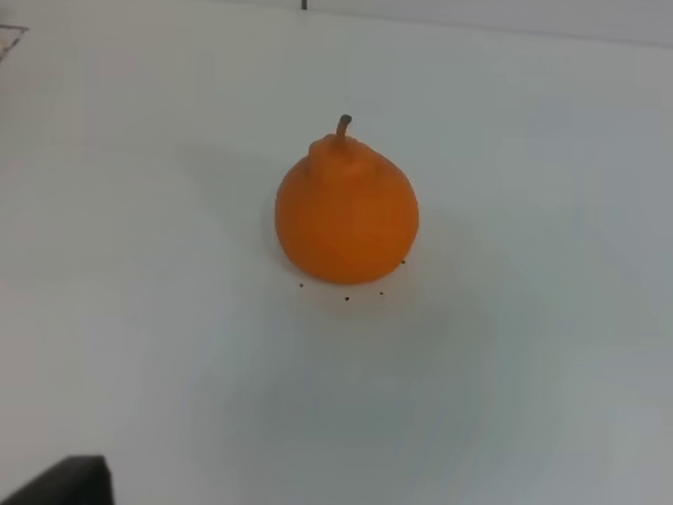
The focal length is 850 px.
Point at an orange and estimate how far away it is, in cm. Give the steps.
Pixel: (348, 215)
Edge pixels: (295, 163), (395, 268)
Size in pixels = √((395 - 295)² + (268 - 163)²) = 145 px
Actual size ≈ 8.2 cm
Distance = focal length · actual size / size in pixels = 850 · 8.2 / 145 = 48.1 cm
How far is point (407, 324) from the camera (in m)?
0.483
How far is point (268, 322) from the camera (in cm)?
47.9
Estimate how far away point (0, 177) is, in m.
0.546
